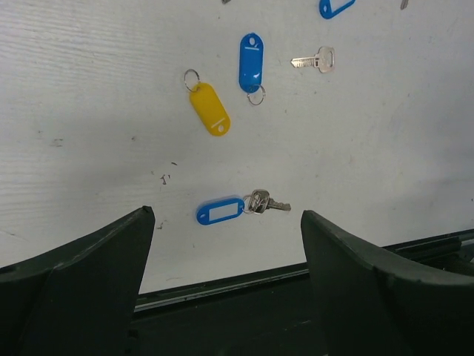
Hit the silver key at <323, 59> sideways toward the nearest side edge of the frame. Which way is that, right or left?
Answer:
right
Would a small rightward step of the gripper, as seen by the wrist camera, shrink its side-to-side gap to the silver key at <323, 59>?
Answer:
yes
